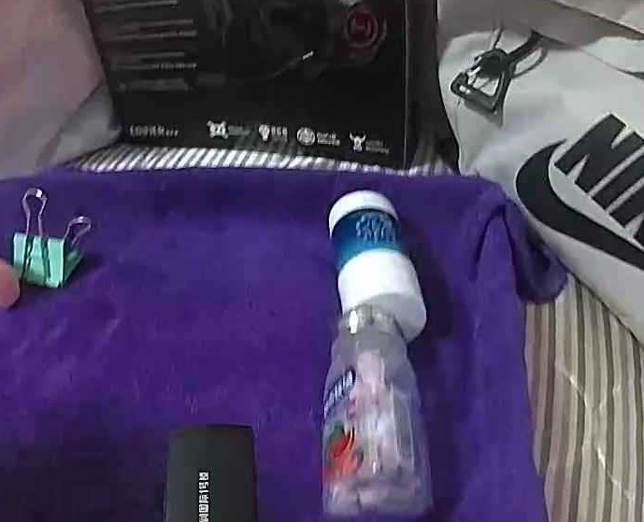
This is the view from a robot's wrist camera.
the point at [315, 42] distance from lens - 33.8 cm
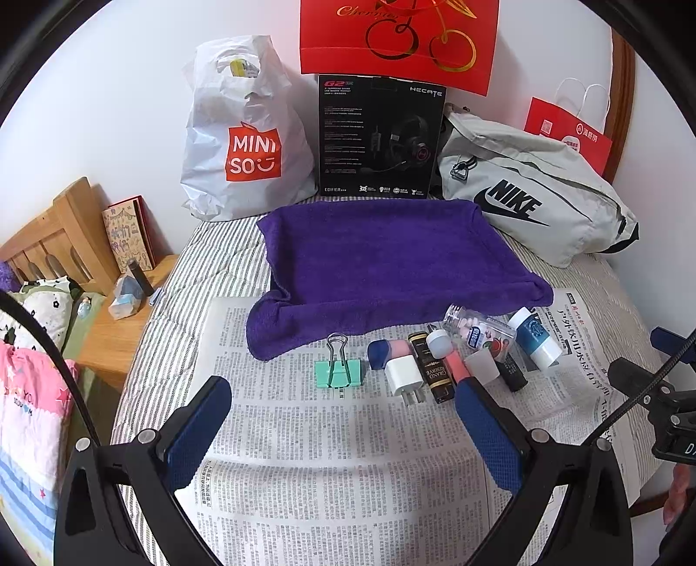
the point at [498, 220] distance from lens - 40.5 cm
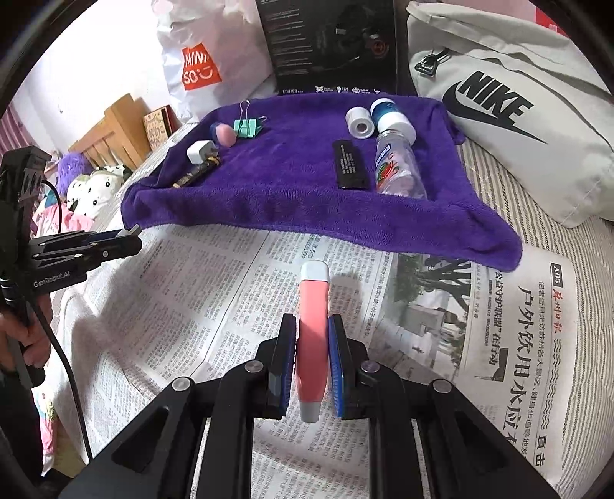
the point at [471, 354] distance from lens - 11.4 cm
